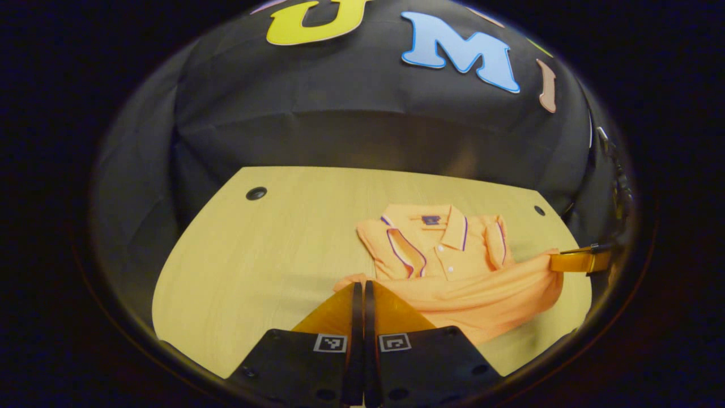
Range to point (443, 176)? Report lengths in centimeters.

52.3

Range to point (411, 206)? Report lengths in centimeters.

38.3

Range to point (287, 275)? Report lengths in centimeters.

25.2

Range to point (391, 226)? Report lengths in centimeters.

31.6

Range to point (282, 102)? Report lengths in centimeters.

40.8

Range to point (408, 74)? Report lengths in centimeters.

34.8

